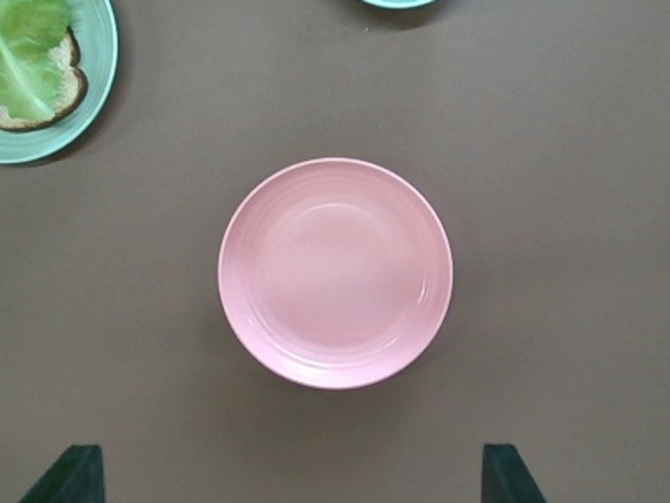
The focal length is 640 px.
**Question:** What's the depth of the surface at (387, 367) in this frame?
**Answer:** 55.6cm.

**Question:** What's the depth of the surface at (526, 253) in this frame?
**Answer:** 56.3cm.

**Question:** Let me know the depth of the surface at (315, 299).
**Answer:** 57.3cm.

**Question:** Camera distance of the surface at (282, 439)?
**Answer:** 59.4cm.

